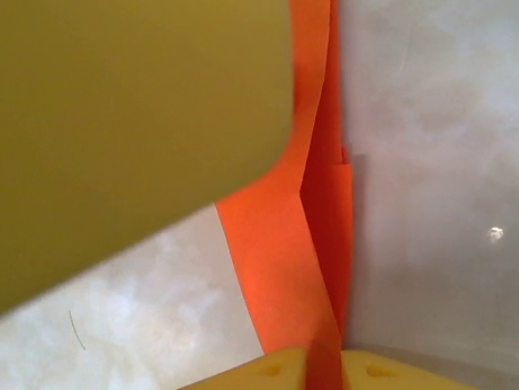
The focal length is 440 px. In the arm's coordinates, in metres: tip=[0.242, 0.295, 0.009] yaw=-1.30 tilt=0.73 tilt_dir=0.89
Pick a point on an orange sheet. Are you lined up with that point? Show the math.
Orange sheet: pixel (291, 241)
Spot straight below the gripper: (329, 367)
Error right in the picture ≈ -0.009 m
Error up in the picture ≈ 0.027 m
Picture right, in the arm's axes = (cos(yaw), sin(yaw)) = (cos(-1.30), sin(-1.30)) = (0.267, -0.964)
Picture up, in the arm's axes = (-sin(yaw), cos(yaw)) = (0.964, 0.267)
Move = error right × picture right + error up × picture up = -0.009 × (0.267, -0.964) + 0.027 × (0.964, 0.267) = (0.024, 0.016) m
Goal = tip + move = (0.242, 0.295) + (0.024, 0.016) = (0.266, 0.311) m
Length of the move = √(0.024² + 0.016²) = 0.029 m
Lined up (within 0.02 m)? 0.029 ≥ 0.02, so no
